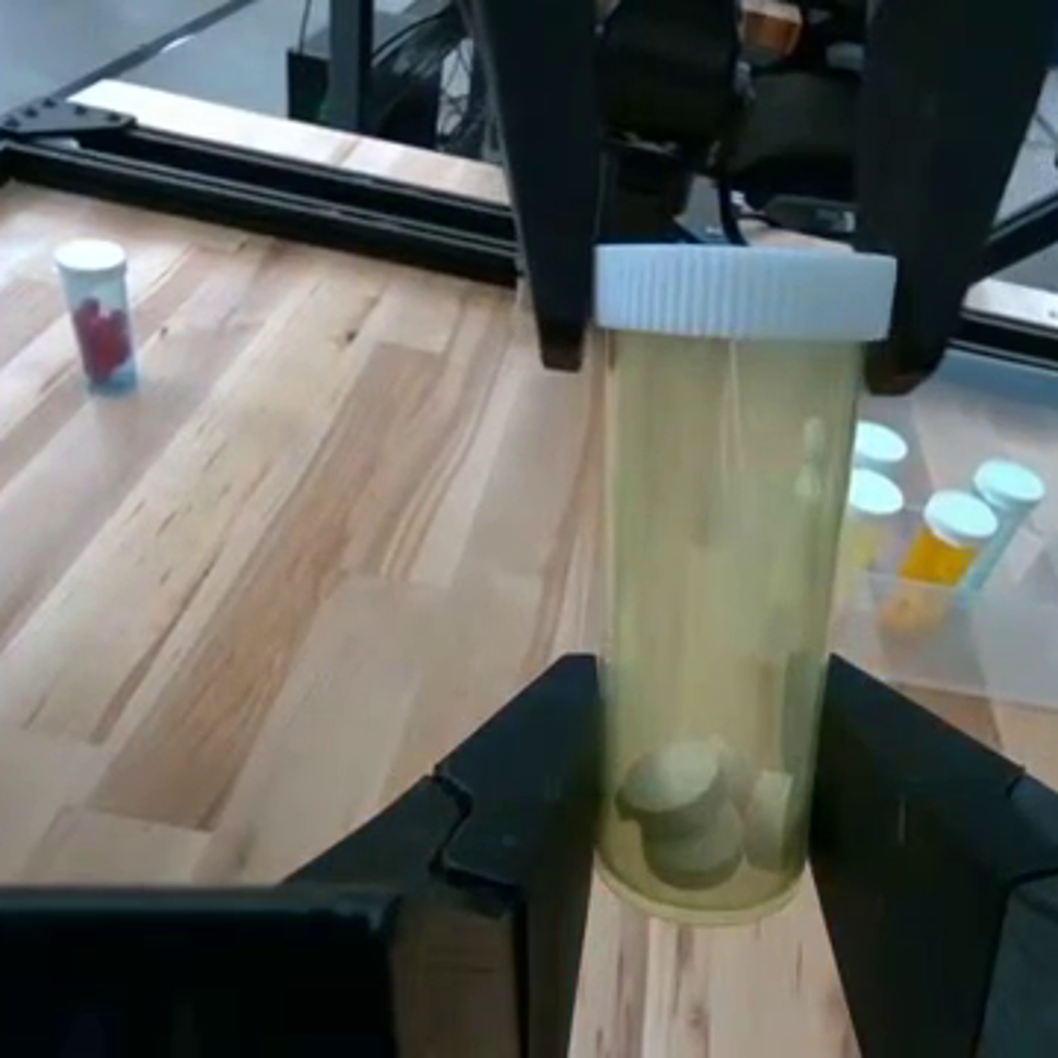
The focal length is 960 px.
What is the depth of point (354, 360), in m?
0.48
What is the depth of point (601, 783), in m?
0.09
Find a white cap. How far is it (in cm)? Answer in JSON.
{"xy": [747, 289], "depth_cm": 7.6}
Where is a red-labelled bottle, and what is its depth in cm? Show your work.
Pixel: (95, 310)
Opposite edges: (85, 240), (122, 388)
Span in pixels = √((122 − 85)² + (388 − 240)²) = 153 px
True span ≈ 6.6 cm
Distance from the camera = focal length × true span / span in pixels = 960 × 6.6 / 153 = 41.4 cm
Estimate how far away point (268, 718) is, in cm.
31.3
